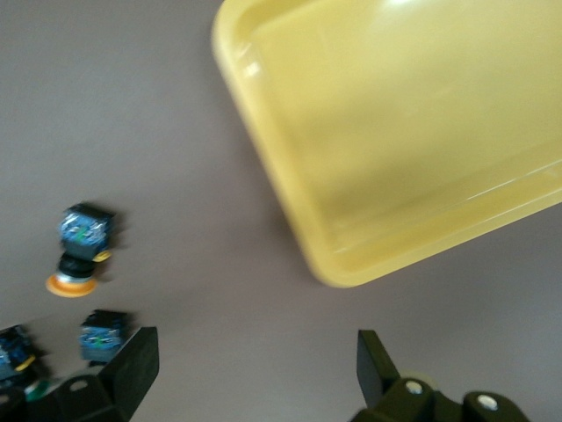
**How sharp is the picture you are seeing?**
It is somewhat blurry, so the fine details on the small parts are hard to make out.

**Report the point-to-point distance between point <123, 387> and point <444, 255>. (in cm) Reply in plain English.**
The segment joining point <123, 387> and point <444, 255> has a length of 32.5 centimetres.

**How far into the scene is point <162, 280>, counting from the camera (cm)? Reply in plain English.**
From where the picture was taken, point <162, 280> is about 34.4 centimetres away.

**Do you think the yellow button seen at <80, 251> or point <123, 387> is closer to the camera? Reply in plain English.**
In the depth comparison of the yellow button seen at <80, 251> and point <123, 387>, the closer one is point <123, 387>.

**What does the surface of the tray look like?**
It is smooth and glossy, with shiny highlights.

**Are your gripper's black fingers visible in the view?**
Yes, they show along the bottom edge of the view.

**From this vantage point, how far off is point <444, 255> (cm)? Reply in plain English.**
The depth of point <444, 255> is 35.2 centimetres.

